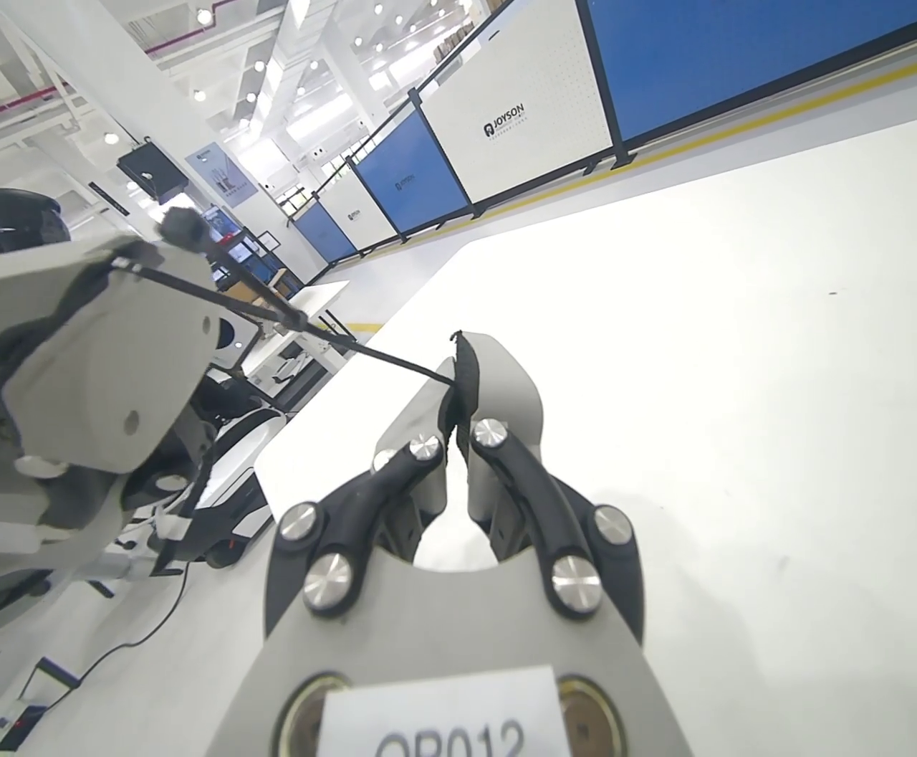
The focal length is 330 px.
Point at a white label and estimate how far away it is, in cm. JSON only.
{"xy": [507, 713], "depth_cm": 4.3}
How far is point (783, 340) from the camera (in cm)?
20.6
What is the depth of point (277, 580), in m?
0.061
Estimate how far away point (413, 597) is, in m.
0.057
